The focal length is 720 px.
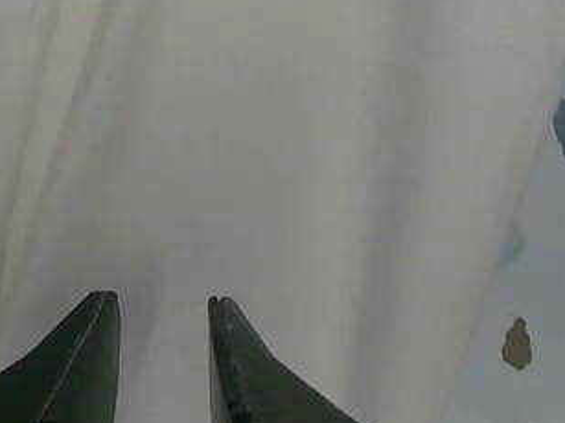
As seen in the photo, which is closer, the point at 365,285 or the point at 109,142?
the point at 109,142

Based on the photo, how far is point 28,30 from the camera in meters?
0.168

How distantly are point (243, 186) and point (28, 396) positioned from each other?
0.105 m

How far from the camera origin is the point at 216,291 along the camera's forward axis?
192mm

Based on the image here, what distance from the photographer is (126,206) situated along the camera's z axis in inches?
7.19

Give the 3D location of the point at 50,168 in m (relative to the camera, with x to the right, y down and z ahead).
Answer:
(-0.059, -0.011, 0.177)

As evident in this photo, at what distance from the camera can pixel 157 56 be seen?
0.175 meters

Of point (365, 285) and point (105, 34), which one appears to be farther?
point (365, 285)

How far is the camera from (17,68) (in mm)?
170

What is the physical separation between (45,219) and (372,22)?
3.83 inches

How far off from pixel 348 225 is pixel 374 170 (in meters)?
0.016

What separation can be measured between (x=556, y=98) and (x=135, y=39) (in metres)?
0.111

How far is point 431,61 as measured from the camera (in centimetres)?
18.8

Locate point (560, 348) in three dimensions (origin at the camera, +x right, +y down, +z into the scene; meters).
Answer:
(0.078, 0.039, 0.214)

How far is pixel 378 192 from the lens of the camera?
194mm

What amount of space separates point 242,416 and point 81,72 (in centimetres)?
11.4

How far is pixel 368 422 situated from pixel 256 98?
0.319 ft

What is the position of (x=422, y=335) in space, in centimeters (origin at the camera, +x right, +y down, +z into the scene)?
(3.8, 3.4, 20.6)

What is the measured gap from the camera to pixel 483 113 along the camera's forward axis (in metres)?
0.194

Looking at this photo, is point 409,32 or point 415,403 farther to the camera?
point 415,403

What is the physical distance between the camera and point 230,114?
18.2cm
